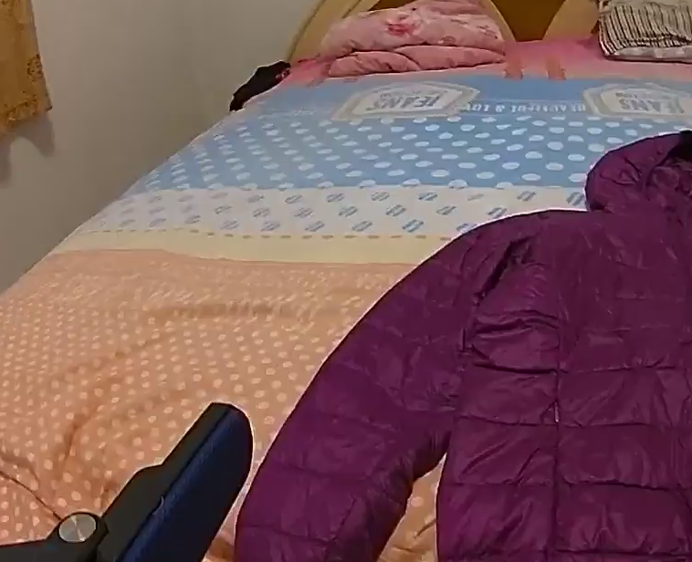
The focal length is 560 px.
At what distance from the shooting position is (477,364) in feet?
1.58

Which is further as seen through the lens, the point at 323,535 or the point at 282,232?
the point at 282,232

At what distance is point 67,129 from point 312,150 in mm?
1175

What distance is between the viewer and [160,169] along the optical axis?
1.17 metres

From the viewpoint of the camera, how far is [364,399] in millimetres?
490

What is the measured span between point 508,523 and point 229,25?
2.38 m

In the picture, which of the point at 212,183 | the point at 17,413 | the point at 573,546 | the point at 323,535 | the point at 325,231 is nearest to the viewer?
the point at 573,546

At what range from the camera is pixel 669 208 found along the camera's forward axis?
0.68 m

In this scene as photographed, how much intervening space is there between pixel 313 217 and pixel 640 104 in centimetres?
82.2

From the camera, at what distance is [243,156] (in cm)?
113.0

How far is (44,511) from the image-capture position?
0.47 m

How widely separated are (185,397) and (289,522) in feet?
0.67

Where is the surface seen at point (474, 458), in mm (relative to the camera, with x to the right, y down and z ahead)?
(93, 137, 406)

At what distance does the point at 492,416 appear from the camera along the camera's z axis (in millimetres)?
434

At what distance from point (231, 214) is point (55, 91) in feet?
4.09

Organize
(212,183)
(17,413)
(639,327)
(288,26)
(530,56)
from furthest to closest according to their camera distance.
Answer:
(288,26)
(530,56)
(212,183)
(17,413)
(639,327)

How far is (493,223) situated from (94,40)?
177.1cm

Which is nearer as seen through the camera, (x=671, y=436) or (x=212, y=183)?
(x=671, y=436)

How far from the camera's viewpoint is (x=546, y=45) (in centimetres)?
168.9

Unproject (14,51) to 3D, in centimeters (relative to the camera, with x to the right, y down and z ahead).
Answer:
(-106.8, -65.0, 140.2)

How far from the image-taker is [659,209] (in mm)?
670

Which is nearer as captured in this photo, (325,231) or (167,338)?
(167,338)

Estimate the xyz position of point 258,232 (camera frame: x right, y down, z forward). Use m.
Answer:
(-0.131, -0.070, 0.828)
